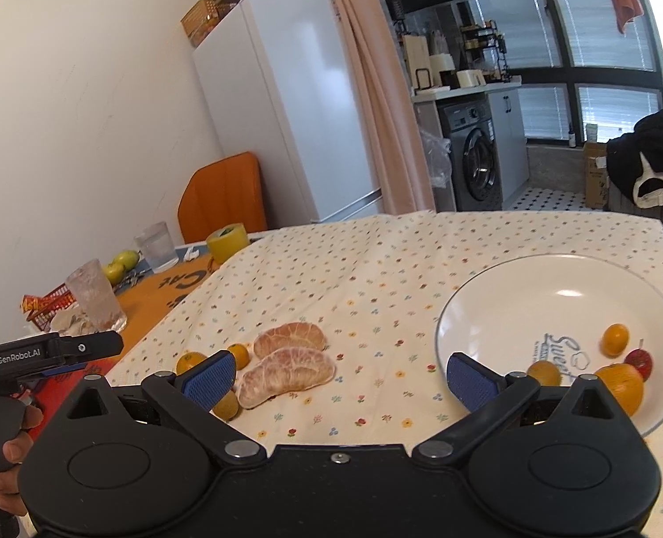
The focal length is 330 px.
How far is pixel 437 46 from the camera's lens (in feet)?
6.648

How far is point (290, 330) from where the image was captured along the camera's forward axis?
12.53 inches

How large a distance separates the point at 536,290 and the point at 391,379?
0.154 metres

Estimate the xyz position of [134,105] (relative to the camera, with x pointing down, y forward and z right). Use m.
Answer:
(-0.677, 1.057, -0.815)

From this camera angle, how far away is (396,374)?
25.1 cm

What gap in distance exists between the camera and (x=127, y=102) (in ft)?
3.384

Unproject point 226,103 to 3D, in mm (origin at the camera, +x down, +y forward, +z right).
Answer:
(-651, 1136, -417)

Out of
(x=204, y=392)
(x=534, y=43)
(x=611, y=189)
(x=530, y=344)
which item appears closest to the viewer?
(x=204, y=392)

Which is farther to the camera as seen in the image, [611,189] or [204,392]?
[611,189]

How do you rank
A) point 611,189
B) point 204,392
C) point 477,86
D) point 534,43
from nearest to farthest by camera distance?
point 204,392 → point 611,189 → point 477,86 → point 534,43

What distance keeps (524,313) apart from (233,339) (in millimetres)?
306

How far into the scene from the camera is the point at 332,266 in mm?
454

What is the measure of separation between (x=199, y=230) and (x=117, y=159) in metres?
0.470

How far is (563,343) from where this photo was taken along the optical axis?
21.2cm

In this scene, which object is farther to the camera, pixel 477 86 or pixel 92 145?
pixel 477 86

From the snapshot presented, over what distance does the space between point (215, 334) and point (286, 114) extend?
79.5cm

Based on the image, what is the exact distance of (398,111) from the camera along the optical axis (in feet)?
3.797

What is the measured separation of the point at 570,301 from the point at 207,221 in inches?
50.31

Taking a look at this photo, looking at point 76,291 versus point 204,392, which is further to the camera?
point 76,291

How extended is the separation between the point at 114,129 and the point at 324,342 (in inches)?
50.70

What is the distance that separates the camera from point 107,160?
103.4cm

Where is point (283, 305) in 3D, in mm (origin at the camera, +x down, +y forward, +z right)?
(44, 401, -59)

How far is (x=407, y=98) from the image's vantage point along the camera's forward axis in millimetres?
1160
